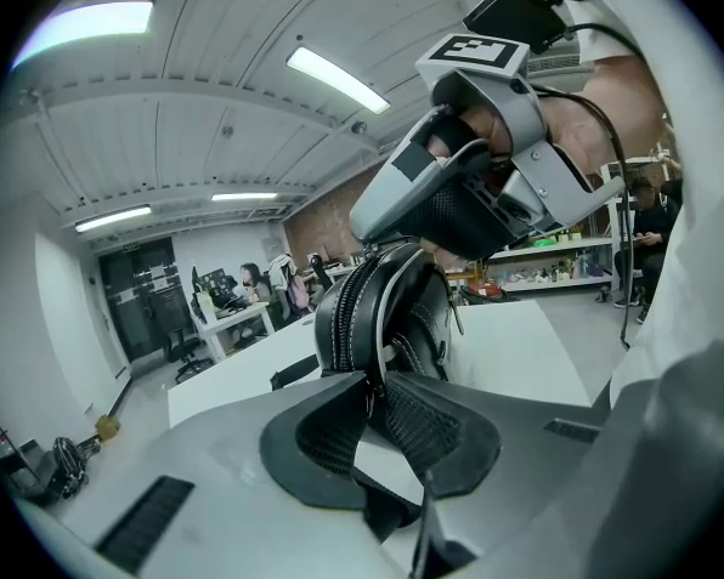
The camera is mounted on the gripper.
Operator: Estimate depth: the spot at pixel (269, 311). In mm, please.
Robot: 1917
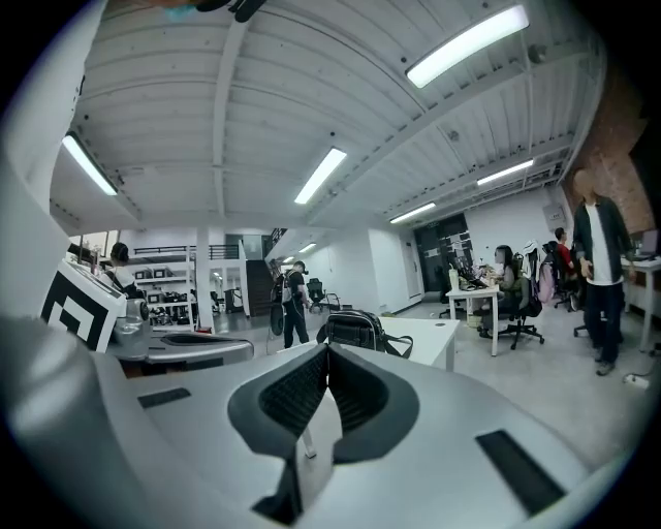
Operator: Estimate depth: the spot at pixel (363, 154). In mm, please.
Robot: 1987
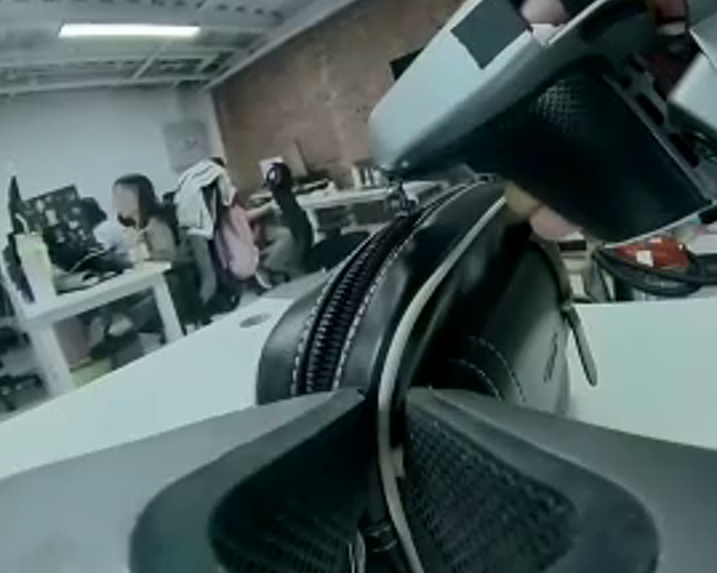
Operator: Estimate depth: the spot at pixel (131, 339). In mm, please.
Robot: 1947
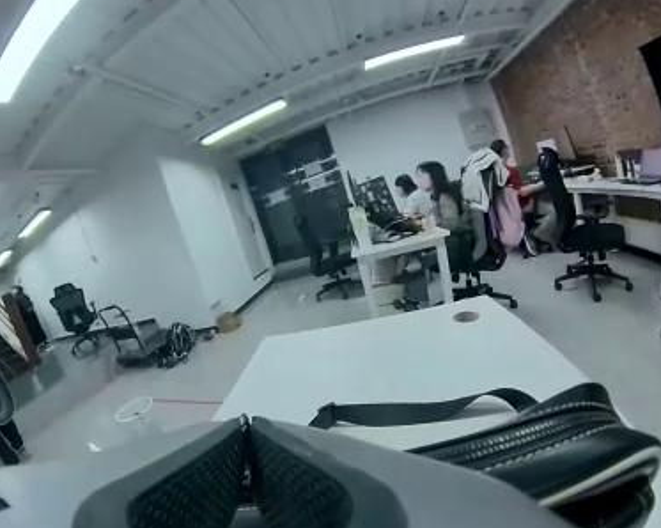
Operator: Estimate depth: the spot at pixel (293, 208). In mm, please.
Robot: 4768
